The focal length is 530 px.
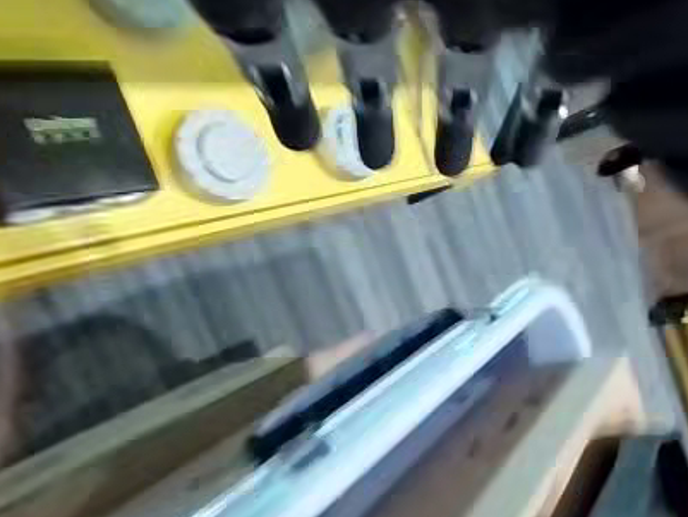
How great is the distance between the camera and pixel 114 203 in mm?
446

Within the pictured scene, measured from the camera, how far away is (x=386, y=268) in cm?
88.2

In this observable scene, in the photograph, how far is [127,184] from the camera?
444mm

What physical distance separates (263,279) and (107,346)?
0.205 meters

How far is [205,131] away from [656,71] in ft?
1.572

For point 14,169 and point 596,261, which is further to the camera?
point 596,261

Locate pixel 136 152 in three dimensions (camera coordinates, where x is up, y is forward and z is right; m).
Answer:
(0.080, 0.458, -0.158)

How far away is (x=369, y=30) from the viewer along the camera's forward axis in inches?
3.87

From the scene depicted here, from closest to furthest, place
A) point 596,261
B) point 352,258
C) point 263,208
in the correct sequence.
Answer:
point 263,208 → point 352,258 → point 596,261

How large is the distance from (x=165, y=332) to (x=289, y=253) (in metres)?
0.202

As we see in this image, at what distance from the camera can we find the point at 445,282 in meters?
0.954

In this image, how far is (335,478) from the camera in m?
0.263

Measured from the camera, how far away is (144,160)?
0.461 metres

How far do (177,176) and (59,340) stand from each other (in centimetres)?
23.1

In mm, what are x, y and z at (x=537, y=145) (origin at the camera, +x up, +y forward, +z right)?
(38, 173, 64)

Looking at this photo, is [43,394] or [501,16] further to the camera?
[43,394]

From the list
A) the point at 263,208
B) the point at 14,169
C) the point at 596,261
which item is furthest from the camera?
the point at 596,261

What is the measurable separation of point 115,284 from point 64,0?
287 mm

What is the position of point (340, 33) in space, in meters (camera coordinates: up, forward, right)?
(0.041, 0.103, 0.000)

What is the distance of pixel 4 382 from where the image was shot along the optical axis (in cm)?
55.3

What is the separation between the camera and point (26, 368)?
0.569 meters

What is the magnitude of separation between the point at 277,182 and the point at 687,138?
1.629 feet
